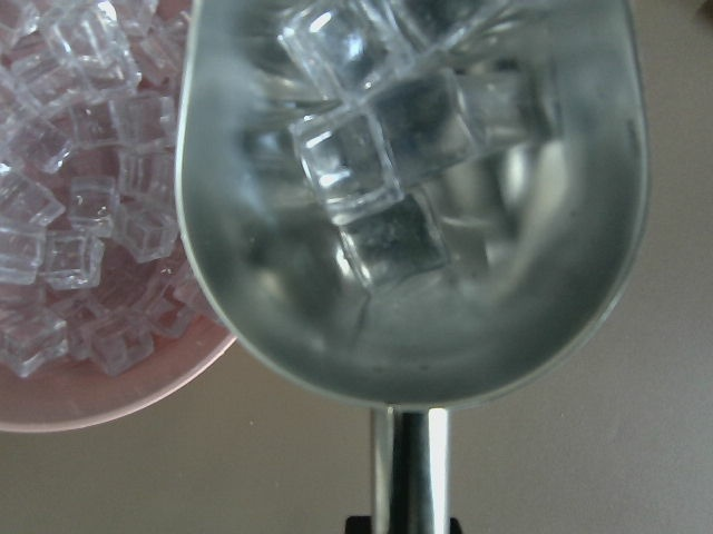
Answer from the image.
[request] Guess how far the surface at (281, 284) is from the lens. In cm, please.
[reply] 10.6cm
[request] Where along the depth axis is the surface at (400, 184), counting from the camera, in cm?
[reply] 10.9cm
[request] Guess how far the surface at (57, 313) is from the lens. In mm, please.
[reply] 233mm
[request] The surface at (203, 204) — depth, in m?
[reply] 0.107m
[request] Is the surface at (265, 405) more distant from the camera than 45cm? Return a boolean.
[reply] false
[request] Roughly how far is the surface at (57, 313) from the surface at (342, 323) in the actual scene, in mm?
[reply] 185mm
